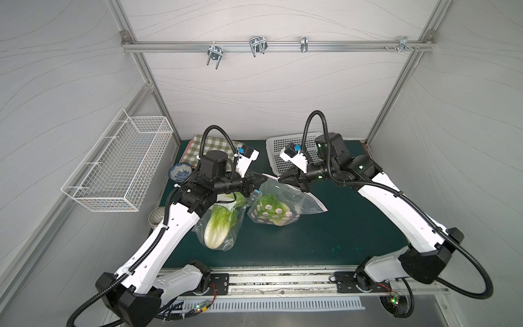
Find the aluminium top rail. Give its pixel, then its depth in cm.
(270, 45), 79.3 cm
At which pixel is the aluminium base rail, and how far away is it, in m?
(258, 281), 0.764 m
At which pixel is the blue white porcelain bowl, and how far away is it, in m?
(181, 173), 1.067 m
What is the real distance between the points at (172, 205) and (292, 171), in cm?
33.4
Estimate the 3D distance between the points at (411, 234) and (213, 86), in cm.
95.4
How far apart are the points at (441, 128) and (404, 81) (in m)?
0.308
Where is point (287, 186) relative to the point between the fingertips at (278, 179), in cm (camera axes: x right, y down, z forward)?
2.9, 2.3, -0.1
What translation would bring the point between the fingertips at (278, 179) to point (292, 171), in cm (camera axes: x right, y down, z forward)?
3.7, -3.0, -5.4
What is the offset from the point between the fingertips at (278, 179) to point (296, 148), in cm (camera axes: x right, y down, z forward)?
4.2, -9.5, -10.0
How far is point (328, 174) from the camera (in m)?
0.520
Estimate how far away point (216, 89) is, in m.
0.995
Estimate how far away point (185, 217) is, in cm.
45.5
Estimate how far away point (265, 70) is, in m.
0.925
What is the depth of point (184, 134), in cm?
122.6
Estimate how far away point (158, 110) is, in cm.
104.3
